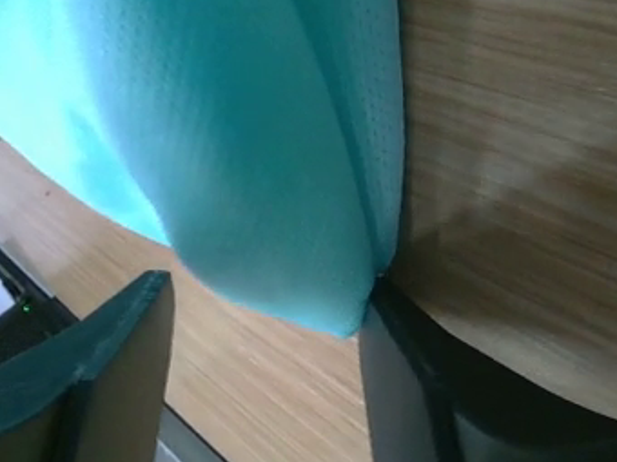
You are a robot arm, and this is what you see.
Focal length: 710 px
* **distance camera to the point at column 303, row 0:** 93 millimeters
* **closer to camera (the point at column 160, row 386 vs the point at column 253, row 95):** The point at column 253, row 95
* **farther from camera (the point at column 146, row 406 vs the point at column 318, row 392):** The point at column 318, row 392
